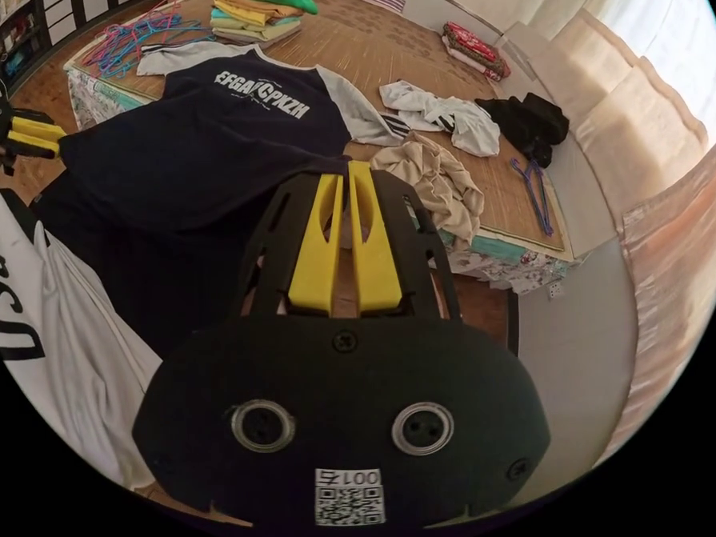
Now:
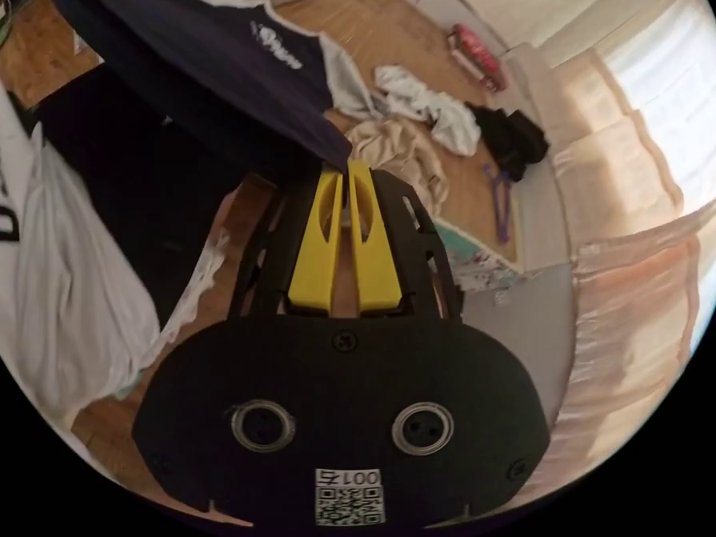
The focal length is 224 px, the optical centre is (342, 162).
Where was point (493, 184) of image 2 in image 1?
[524, 177]
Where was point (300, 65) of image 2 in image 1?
[307, 108]
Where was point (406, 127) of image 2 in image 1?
[426, 143]
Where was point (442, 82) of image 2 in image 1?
[448, 85]
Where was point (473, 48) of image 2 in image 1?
[467, 43]
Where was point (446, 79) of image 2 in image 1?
[451, 81]
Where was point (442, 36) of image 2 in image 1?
[435, 38]
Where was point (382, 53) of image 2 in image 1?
[381, 71]
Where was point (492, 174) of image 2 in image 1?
[521, 167]
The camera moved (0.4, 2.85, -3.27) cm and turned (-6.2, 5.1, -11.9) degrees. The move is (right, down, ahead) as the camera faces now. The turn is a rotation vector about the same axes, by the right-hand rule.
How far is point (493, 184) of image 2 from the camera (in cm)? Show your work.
In image 1: (524, 177)
Lens distortion: too large to triangulate
Depth ≈ 86.5 cm
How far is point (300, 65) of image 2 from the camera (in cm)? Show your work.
In image 1: (307, 108)
Lens distortion: small
Without the rotation = (307, 108) rotated by (6.2, -5.1, 11.9) degrees = (300, 72)
Disparity in y = 72 - 65 = 7 px, too small to triangulate
Depth ≈ 56.5 cm
